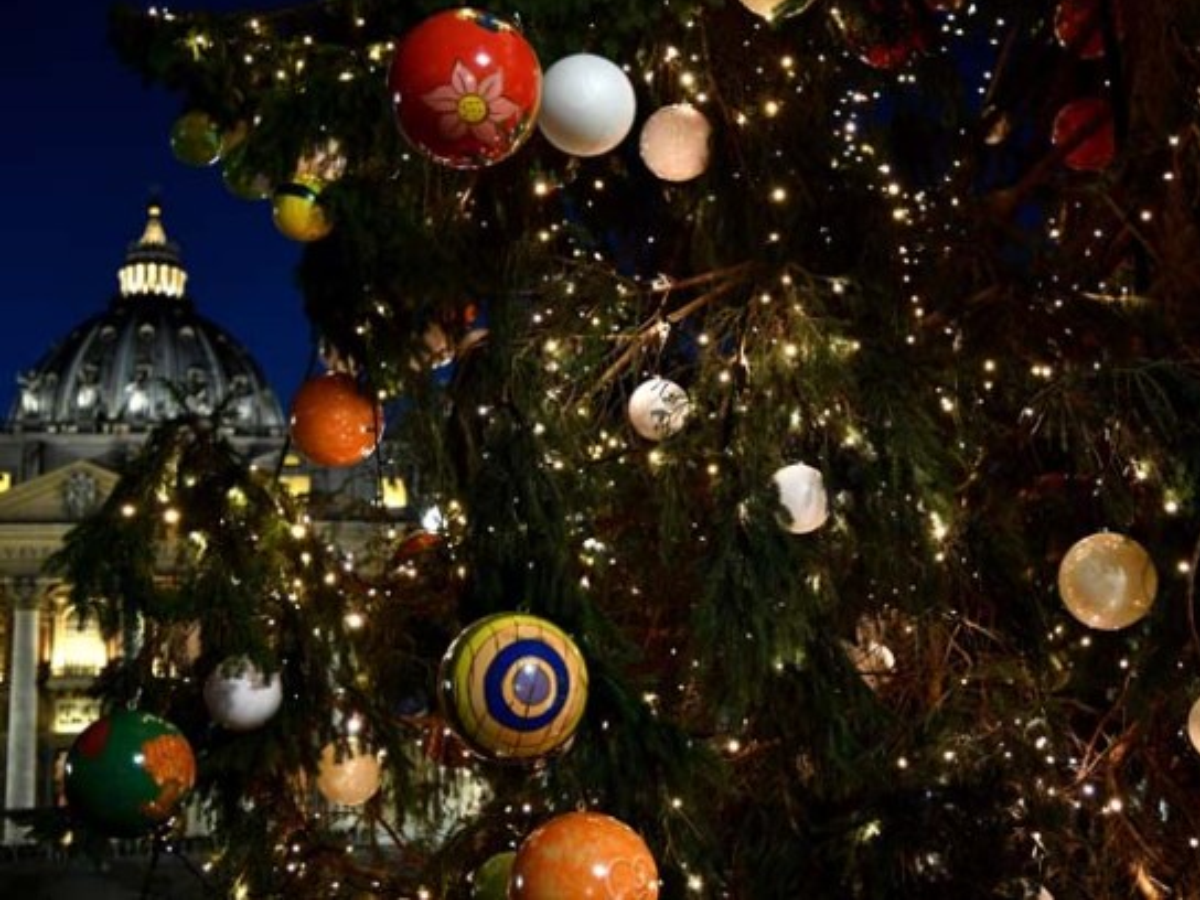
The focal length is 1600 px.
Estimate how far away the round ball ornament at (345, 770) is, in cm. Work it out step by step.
Endpoints: (350, 739), (350, 809)
True span ~ 19.4 cm
Span in the image = 809 - 739 = 70 px
Distance = focal length * true span / span in the image = 1600 * 19.4 / 70 = 443.4 cm
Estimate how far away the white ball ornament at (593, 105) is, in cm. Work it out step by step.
Endpoints: (586, 53), (586, 157)
True span ~ 21.9 cm
Span in the image = 157 - 53 = 104 px
Distance = focal length * true span / span in the image = 1600 * 21.9 / 104 = 336.9 cm
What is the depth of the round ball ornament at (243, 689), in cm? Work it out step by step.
Endpoints: (203, 693), (283, 693)
True span ~ 17.8 cm
Span in the image = 283 - 203 = 80 px
Distance = focal length * true span / span in the image = 1600 * 17.8 / 80 = 356.0 cm
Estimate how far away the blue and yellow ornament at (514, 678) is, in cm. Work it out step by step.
Endpoints: (438, 687), (589, 686)
True span ~ 28.8 cm
Span in the image = sqrt((589 - 438)**2 + (687 - 686)**2) = 151 px
Distance = focal length * true span / span in the image = 1600 * 28.8 / 151 = 305.2 cm
